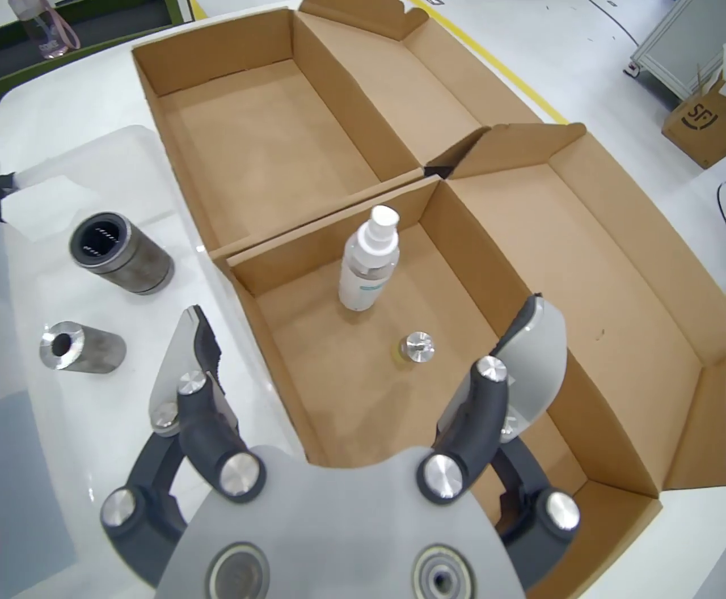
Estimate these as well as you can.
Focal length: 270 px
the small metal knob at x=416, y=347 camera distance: 8.6 inches.
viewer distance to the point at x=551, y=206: 11.6 inches.
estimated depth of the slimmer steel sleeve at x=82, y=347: 7.8 inches.
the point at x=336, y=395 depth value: 9.6 inches.
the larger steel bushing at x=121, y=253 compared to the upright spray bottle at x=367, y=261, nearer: The upright spray bottle.
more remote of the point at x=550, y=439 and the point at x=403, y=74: The point at x=403, y=74.
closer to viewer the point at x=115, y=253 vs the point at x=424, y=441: The point at x=115, y=253.
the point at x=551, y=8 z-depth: 74.6 inches.
